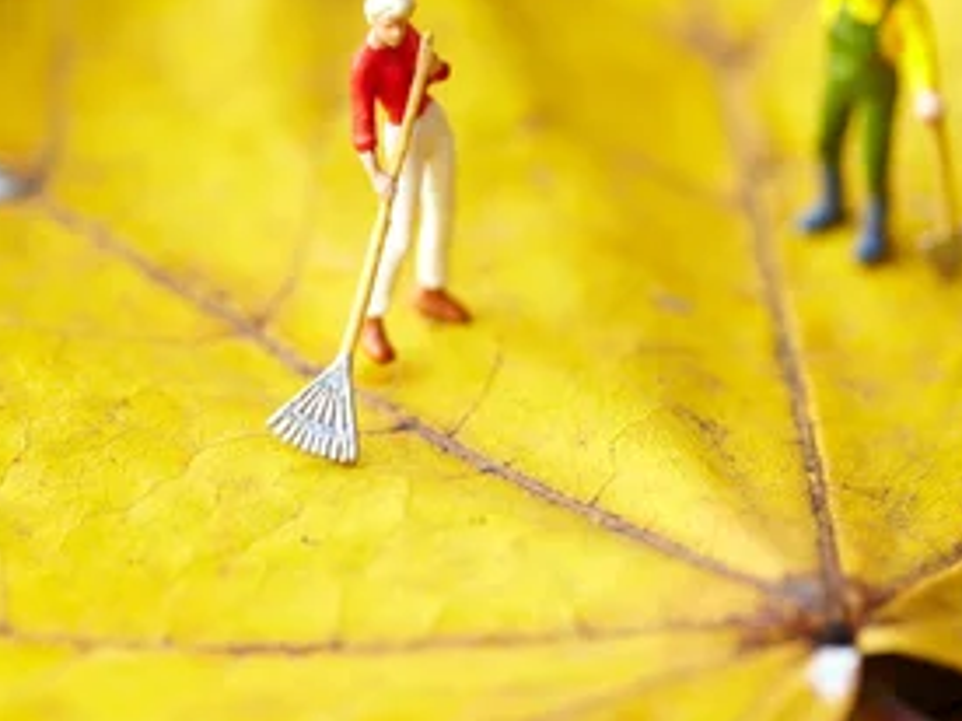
the rake at pixel (337, 379) max extent (mm) ... 22
the miniature figurine in green jacket at pixel (869, 78) z distance from camera (mm) ... 184
